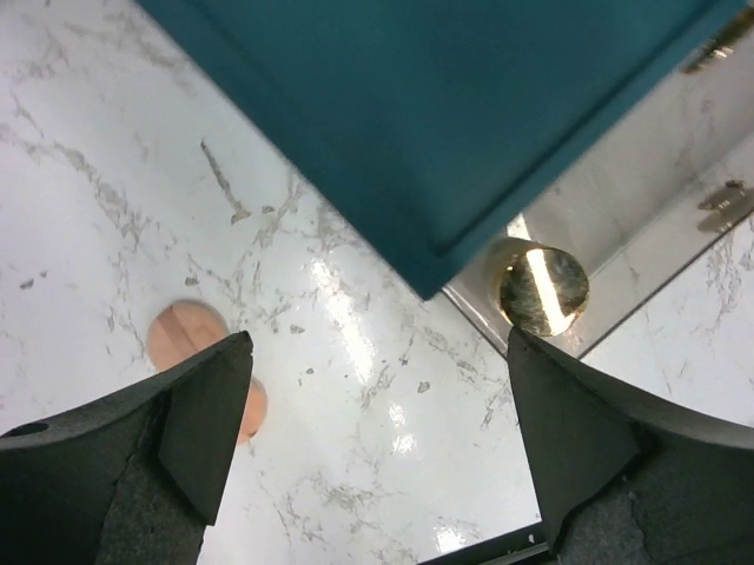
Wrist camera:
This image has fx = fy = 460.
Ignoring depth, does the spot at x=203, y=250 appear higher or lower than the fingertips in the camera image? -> higher
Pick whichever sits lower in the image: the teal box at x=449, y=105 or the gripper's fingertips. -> the gripper's fingertips
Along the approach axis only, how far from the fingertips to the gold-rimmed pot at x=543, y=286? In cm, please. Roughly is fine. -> 9 cm
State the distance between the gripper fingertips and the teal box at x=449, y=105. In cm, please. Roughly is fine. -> 9 cm
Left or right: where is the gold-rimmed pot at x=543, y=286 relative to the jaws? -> right
